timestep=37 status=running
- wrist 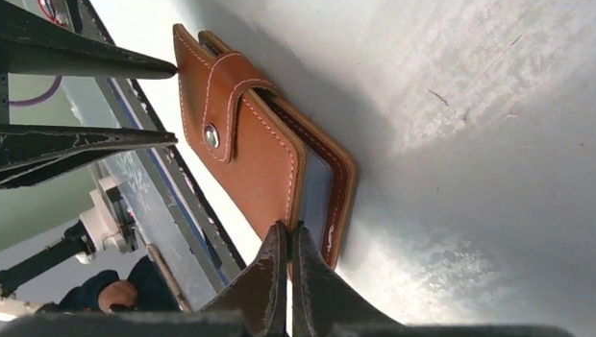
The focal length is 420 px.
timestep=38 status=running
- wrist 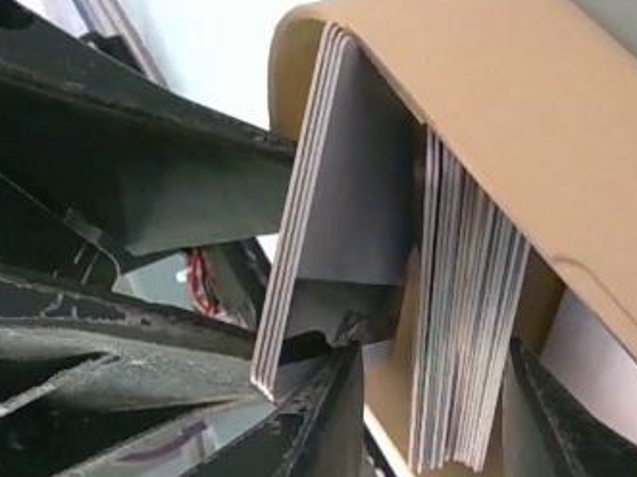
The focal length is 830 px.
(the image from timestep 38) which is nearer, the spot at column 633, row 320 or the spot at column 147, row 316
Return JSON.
{"value": "spot at column 633, row 320"}
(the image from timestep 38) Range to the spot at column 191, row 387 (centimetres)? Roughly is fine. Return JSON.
{"value_cm": 16}
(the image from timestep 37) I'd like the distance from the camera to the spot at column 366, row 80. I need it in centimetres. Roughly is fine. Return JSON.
{"value_cm": 12}
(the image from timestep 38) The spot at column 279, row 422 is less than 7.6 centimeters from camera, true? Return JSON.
{"value": false}
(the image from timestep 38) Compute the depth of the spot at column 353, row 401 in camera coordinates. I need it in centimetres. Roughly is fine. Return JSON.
{"value_cm": 12}
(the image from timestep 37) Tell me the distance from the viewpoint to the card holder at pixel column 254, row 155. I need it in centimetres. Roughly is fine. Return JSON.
{"value_cm": 15}
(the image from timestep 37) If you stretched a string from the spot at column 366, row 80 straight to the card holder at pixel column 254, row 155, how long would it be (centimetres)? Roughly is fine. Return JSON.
{"value_cm": 5}
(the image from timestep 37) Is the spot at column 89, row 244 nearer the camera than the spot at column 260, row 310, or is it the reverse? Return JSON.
{"value": "spot at column 260, row 310"}
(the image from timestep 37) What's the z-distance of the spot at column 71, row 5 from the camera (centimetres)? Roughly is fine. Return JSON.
{"value_cm": 39}
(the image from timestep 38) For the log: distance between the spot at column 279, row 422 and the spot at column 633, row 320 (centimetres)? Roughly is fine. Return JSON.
{"value_cm": 4}
